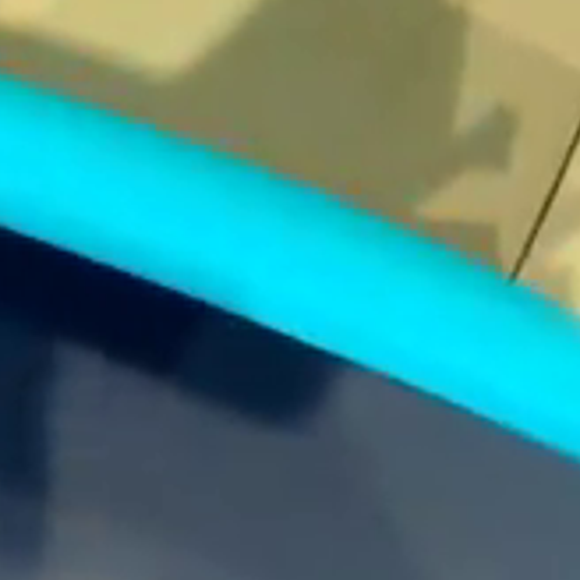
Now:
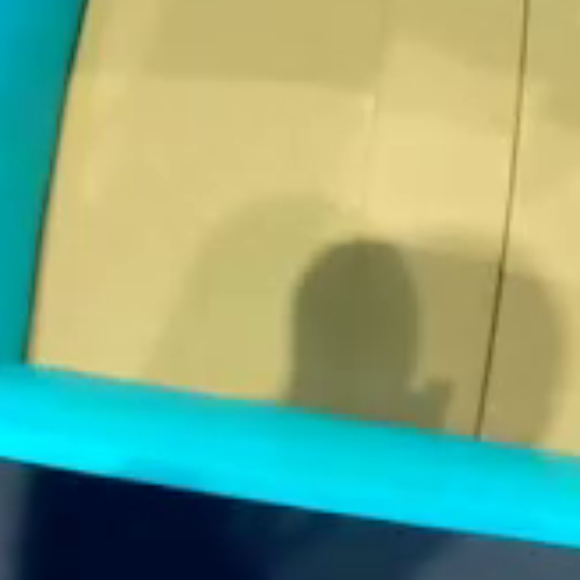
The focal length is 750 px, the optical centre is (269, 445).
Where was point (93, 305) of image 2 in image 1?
[67, 8]
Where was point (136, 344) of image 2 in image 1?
[109, 63]
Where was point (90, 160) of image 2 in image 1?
out of view
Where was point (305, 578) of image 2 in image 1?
[260, 396]
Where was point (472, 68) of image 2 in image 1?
out of view
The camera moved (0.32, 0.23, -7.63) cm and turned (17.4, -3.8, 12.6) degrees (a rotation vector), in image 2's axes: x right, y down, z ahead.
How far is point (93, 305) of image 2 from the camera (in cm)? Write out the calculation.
Same point in image 1: (67, 8)
Lens distortion: too large to triangulate
Estimated depth ≈ 33.5 cm
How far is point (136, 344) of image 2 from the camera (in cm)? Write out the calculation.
Same point in image 1: (109, 63)
Lens distortion: too large to triangulate
Estimated depth ≈ 33.7 cm
